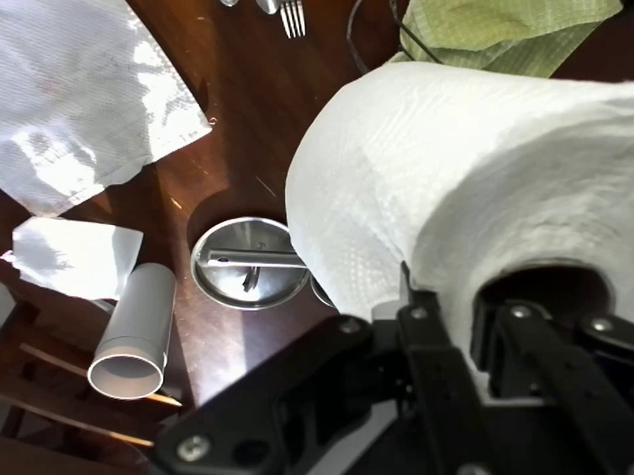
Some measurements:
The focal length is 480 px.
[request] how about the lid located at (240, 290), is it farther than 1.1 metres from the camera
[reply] no
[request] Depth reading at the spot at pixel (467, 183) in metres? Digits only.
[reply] 0.120
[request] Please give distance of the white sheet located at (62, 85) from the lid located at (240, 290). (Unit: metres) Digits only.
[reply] 0.380
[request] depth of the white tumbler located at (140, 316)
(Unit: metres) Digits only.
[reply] 0.685
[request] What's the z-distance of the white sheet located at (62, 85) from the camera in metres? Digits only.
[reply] 0.608
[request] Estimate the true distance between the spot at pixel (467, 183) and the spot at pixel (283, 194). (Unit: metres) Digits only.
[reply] 0.617
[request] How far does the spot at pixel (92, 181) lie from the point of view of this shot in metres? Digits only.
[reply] 0.685
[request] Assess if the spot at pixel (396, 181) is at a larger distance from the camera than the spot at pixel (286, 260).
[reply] no
